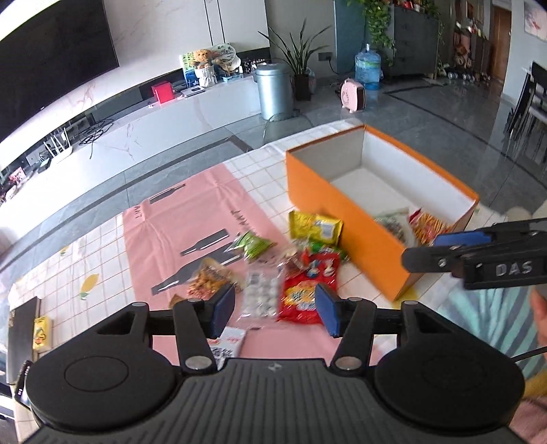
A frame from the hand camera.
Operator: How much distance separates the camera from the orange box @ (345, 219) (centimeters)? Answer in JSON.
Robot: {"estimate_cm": 36.4}
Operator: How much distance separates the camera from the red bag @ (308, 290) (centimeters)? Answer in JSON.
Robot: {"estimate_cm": 34.9}
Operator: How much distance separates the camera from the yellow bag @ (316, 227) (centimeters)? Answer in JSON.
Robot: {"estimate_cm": 39.8}
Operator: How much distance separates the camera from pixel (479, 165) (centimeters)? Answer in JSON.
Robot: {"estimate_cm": 121.5}
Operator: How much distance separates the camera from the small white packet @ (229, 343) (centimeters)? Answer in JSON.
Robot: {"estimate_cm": 32.4}
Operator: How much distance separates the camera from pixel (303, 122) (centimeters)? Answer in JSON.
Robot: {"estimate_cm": 166.3}
